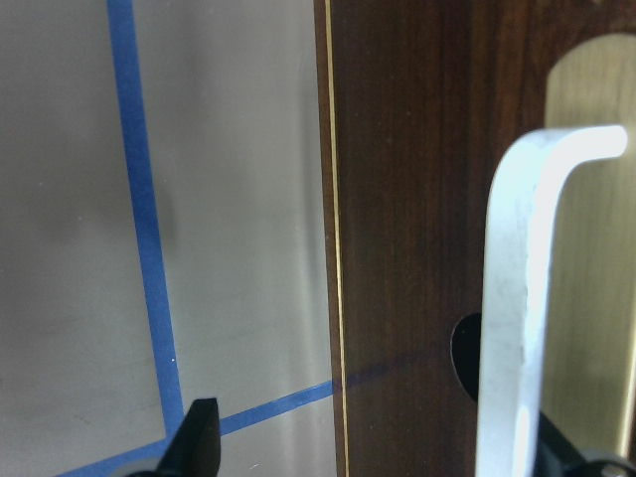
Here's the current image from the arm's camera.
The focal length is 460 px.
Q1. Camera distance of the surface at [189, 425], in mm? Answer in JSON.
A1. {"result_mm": 126}

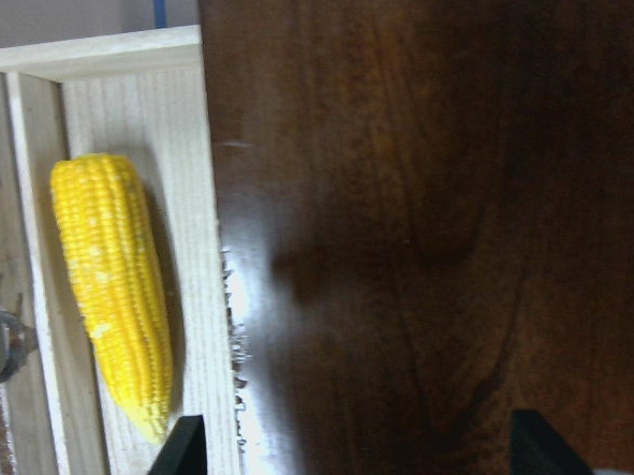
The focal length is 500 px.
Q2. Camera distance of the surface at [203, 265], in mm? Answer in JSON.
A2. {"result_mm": 329}

